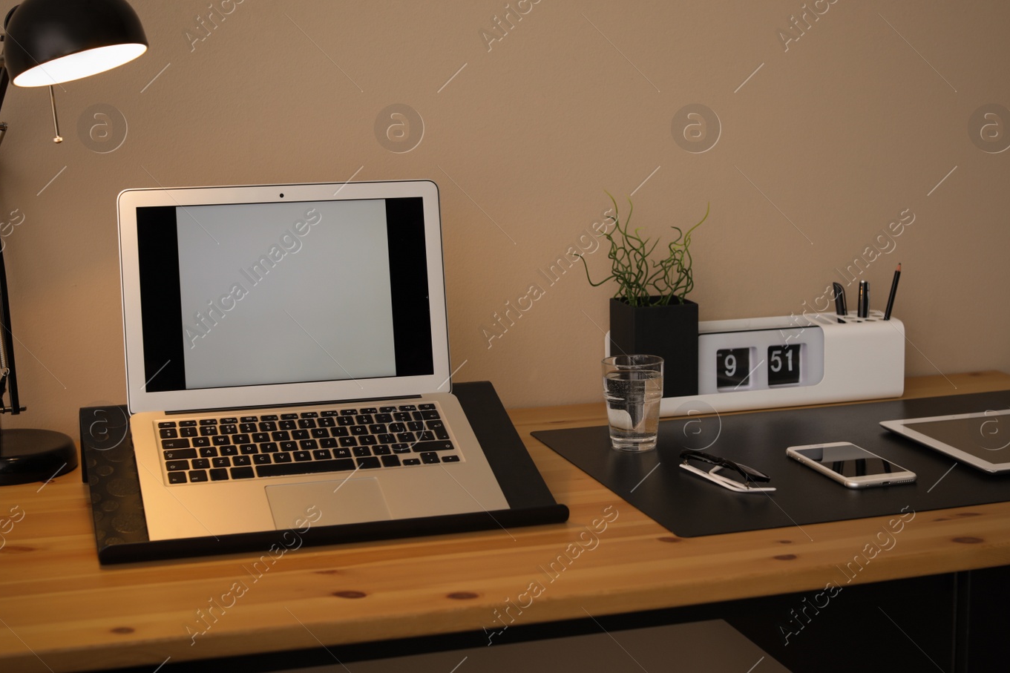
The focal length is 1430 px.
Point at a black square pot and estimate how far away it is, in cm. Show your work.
Pixel: (660, 338)
Opposite edges: (611, 299), (696, 381)
Apparent size = sqrt((696 - 611)^2 + (381 - 299)^2) = 118 px
Physical size: about 12.4 cm
Distance = focal length * physical size / apparent size = 1430 * 12.4 / 118 = 150.3 cm
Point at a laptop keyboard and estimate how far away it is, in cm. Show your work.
Pixel: (303, 441)
Opposite edges: (161, 451), (448, 435)
Apparent size = sqrt((448 - 161)^2 + (451 - 435)^2) = 287 px
Physical size: about 25.4 cm
Distance = focal length * physical size / apparent size = 1430 * 25.4 / 287 = 126.6 cm
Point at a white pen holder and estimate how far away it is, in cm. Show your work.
Pixel: (794, 362)
Opposite edges: (606, 346), (905, 350)
Apparent size = sqrt((905 - 606)^2 + (350 - 346)^2) = 299 px
Physical size: about 32.5 cm
Distance = focal length * physical size / apparent size = 1430 * 32.5 / 299 = 155.4 cm
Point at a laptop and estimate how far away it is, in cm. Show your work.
Pixel: (292, 358)
Opposite edges: (171, 191), (407, 516)
Apparent size = sqrt((407 - 171)^2 + (516 - 191)^2) = 402 px
Physical size: about 37.1 cm
Distance = focal length * physical size / apparent size = 1430 * 37.1 / 402 = 132.0 cm
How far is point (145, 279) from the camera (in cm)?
131.7
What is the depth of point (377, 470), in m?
1.23
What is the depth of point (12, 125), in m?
1.38
